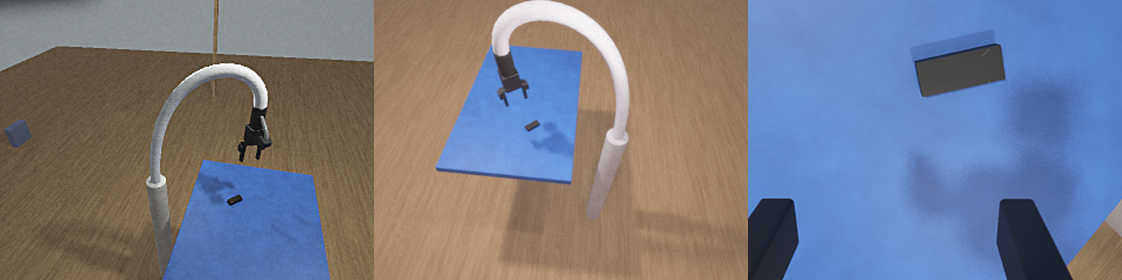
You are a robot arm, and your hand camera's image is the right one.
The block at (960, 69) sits 29.6 centimetres from the camera.
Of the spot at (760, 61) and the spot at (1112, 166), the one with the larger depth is the spot at (1112, 166).
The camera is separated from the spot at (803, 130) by 30.7 centimetres.
